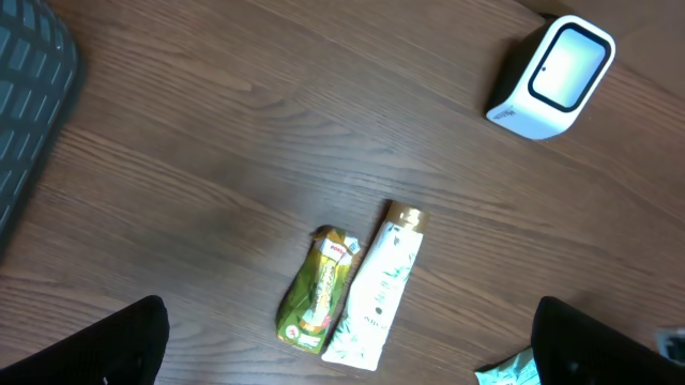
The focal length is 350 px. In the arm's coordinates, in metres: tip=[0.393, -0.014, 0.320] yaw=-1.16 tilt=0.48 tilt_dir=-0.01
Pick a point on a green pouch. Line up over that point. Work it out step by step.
Green pouch: at (316, 291)
Going straight down, the gripper lands at: (286, 216)
Offset right in the picture ≈ 0.031 m
Offset up in the picture ≈ -0.078 m
Picture right, in the arm's axes = (cos(yaw), sin(yaw)) = (cos(-1.16), sin(-1.16)) = (0.399, -0.917)
Picture up, in the arm's axes = (-sin(yaw), cos(yaw)) = (0.917, 0.399)
Move = offset right · picture right + offset up · picture up = 0.031 · (0.399, -0.917) + (-0.078) · (0.917, 0.399) = (-0.059, -0.060) m
Goal = tip + move = (0.393, -0.014) + (-0.059, -0.060) = (0.334, -0.074) m
Length of the move = √((-0.059)² + (-0.060)²) = 0.084 m
Lined up to begin with (within 0.02 m)? 0.084 ≥ 0.02, so no
